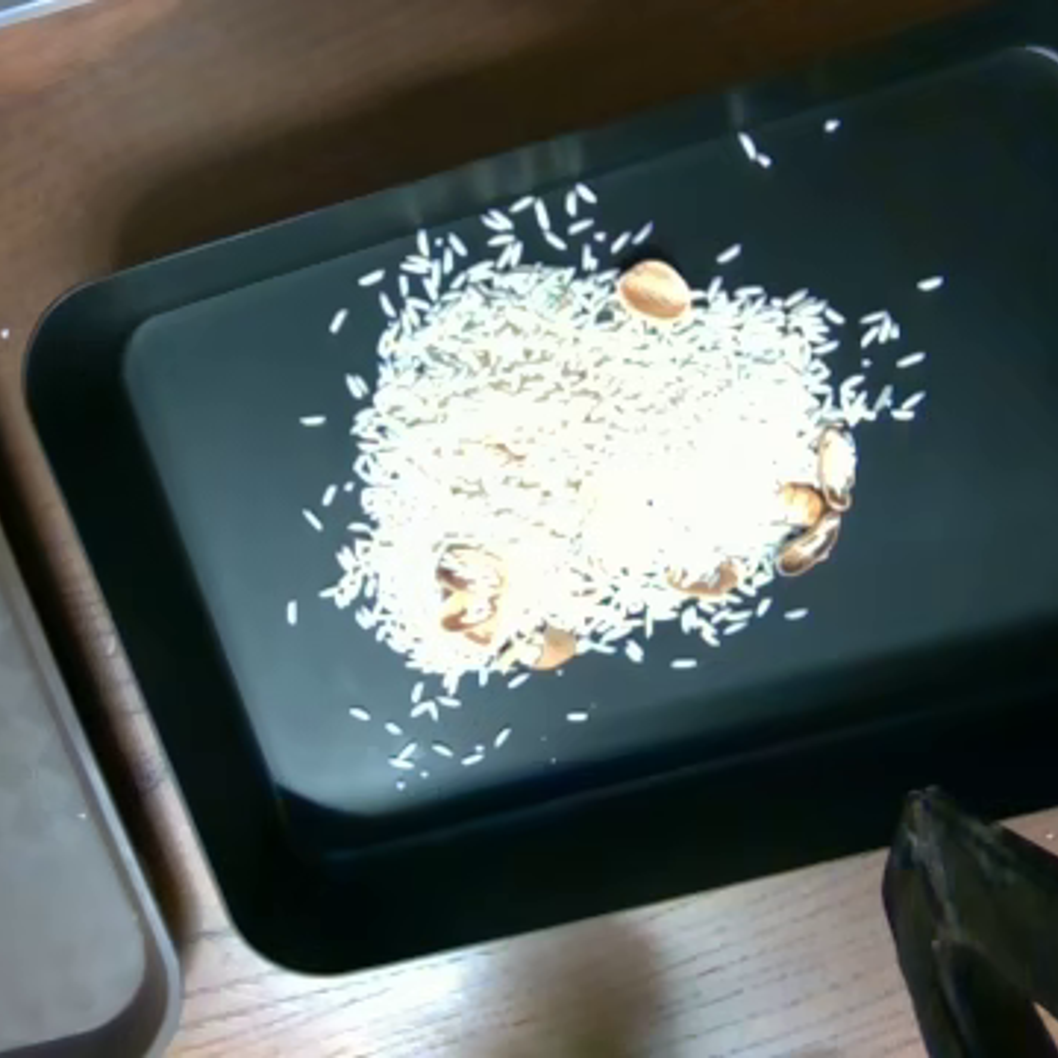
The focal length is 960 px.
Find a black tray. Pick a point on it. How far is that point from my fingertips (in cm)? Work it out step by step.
Where the fingertips would meet: pixel (404, 875), depth ≈ 9.5 cm
Black tray: pixel (1044, 659), depth ≈ 26.2 cm
Ahead = object depth − fingertip depth = 26.2 − 9.5 = 16.7 cm
Right of the fingertips ≈ 17.7 cm
Down from the fingertips ≈ 0.3 cm
Distance = √(ahead² + right² + down²) = √(16.7² + 17.7² + 0.3²) = 24.3 cm
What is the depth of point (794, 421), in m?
0.246
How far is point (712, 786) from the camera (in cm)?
27.0
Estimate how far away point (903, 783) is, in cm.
25.2
